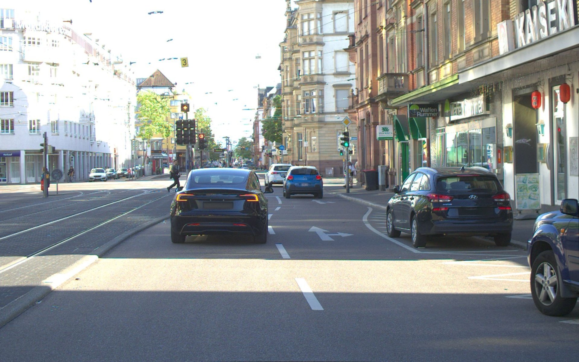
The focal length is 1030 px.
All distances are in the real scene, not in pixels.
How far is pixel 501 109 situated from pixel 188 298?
20.0 m

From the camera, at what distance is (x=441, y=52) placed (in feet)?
132

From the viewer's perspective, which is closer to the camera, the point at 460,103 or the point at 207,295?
the point at 207,295

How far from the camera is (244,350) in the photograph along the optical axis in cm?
853

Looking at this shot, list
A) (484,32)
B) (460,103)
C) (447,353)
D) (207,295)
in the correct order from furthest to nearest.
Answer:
(460,103) → (484,32) → (207,295) → (447,353)

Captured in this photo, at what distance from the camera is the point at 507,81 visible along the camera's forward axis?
28.5 metres

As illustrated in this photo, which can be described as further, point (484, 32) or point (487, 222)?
point (484, 32)

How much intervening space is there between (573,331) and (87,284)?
6.18 m

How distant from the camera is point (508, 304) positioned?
1181 centimetres

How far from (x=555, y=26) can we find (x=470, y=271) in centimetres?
887

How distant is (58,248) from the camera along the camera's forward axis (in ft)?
61.1

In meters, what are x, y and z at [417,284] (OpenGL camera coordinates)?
(1.70, -1.39, -13.50)

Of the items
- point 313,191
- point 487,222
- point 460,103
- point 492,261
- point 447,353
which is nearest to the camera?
point 447,353

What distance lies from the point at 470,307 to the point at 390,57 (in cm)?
4363

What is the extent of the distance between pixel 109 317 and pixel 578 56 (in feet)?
45.0

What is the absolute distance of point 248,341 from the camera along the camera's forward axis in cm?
905

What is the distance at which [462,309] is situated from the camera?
11.4 metres

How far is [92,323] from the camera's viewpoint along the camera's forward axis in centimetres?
995

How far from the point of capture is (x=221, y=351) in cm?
849

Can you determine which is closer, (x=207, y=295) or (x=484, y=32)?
(x=207, y=295)

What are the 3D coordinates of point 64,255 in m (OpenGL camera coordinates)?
(-3.64, -1.26, -16.88)

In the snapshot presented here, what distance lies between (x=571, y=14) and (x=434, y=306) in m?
11.5

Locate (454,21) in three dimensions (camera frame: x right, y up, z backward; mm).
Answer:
(6076, 5666, -37737)
